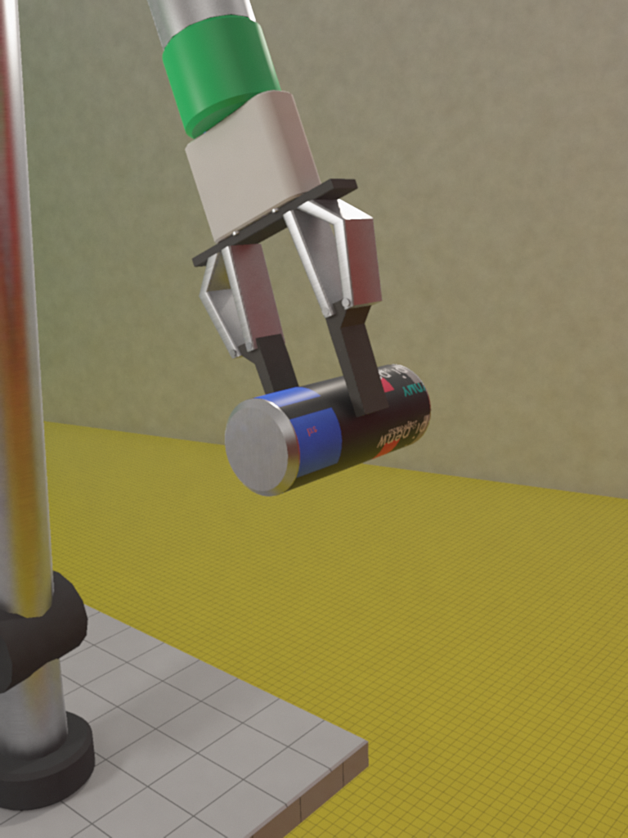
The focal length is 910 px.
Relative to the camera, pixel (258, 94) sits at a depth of 50.1 cm.
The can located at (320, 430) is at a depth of 47.8 cm.
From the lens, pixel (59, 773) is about 73.3 cm away.
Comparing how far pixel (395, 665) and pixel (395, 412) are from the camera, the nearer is pixel (395, 412).
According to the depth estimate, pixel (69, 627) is 73.5 cm from the camera.
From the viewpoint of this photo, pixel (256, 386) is 436.1 cm away.
